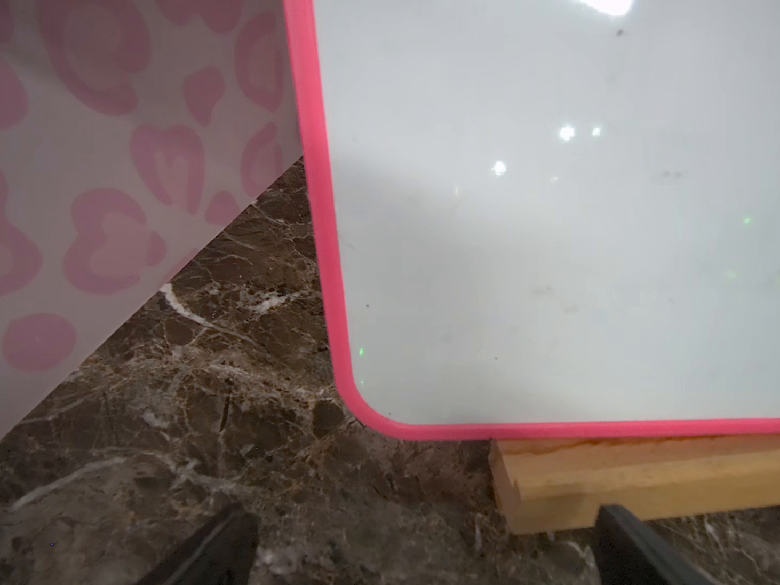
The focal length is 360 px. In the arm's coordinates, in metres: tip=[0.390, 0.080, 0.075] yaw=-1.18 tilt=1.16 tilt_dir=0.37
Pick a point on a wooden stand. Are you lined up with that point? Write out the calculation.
Wooden stand: at (665, 476)
Spot straight below the gripper: (418, 559)
Offset right in the image ≈ 0.072 m
Offset up in the image ≈ 0.012 m
Image right, in the arm's axes = (cos(yaw), sin(yaw)) = (cos(-1.18), sin(-1.18)) = (0.381, -0.925)
Image up, in the arm's axes = (-sin(yaw), cos(yaw)) = (0.925, 0.381)
Move = offset right × image right + offset up × image up = 0.072 × (0.381, -0.925) + 0.012 × (0.925, 0.381) = (0.039, -0.062) m
New position = tip + move = (0.390, 0.080) + (0.039, -0.062) = (0.429, 0.018) m
Length of the move = √(0.039² + (-0.062)²) = 0.073 m
Lined up (within 0.02 m)? 0.073 ≥ 0.02, so no
